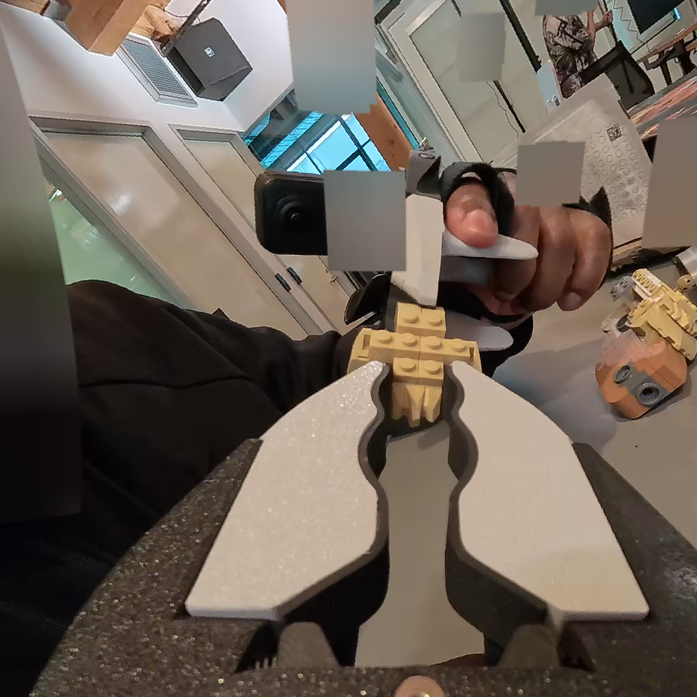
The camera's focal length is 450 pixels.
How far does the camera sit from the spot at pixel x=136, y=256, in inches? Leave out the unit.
108.4

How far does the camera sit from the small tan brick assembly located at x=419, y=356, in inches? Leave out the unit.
5.5

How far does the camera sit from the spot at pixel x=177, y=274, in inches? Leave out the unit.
116.8

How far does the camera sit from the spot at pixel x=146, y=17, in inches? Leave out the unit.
156.3

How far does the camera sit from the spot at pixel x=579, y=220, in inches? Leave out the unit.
9.1

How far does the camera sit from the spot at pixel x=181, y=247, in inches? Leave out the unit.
123.0

